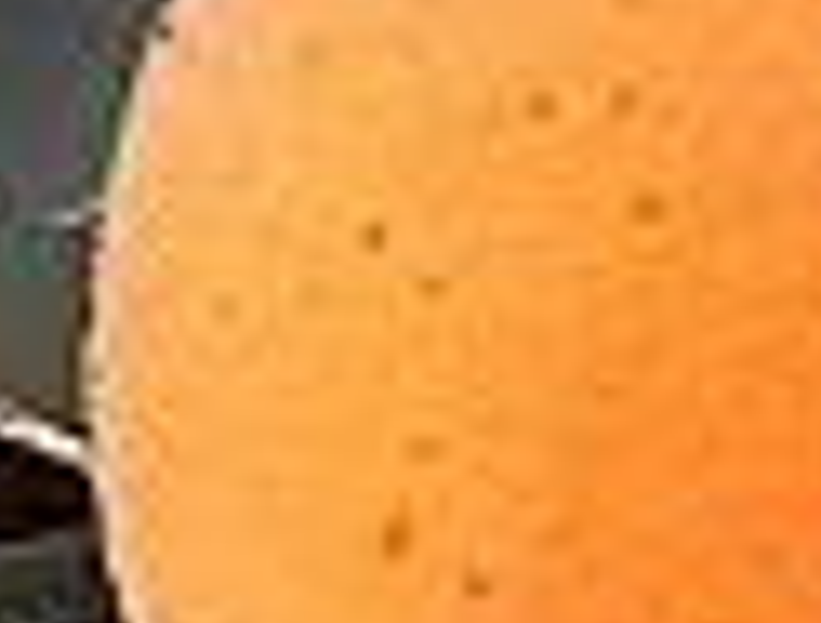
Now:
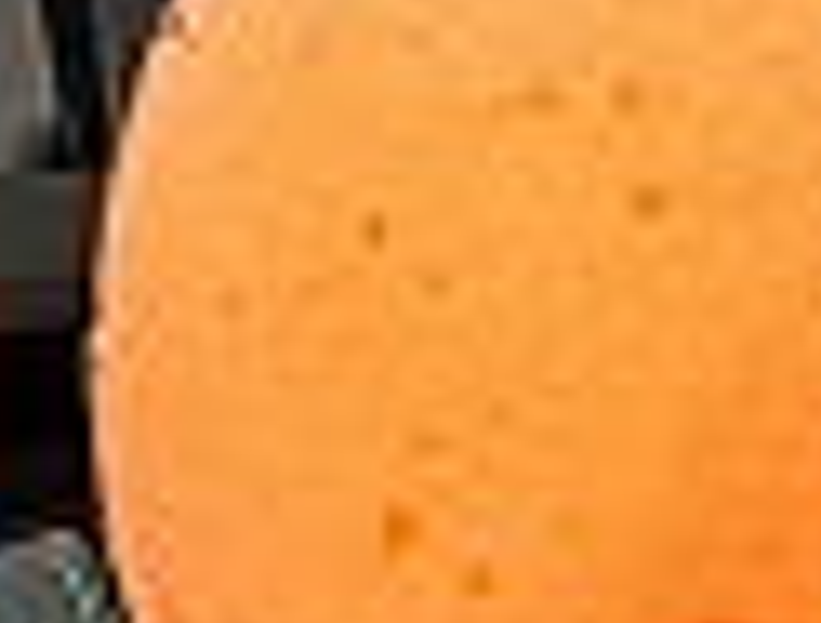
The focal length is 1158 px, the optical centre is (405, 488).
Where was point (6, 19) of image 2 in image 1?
out of view
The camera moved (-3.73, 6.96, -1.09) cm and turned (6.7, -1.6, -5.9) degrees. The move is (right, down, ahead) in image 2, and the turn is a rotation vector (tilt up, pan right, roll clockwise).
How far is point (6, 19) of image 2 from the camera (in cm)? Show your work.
In image 1: out of view, so can't triangulate
Estimated depth ≈ 48.5 cm
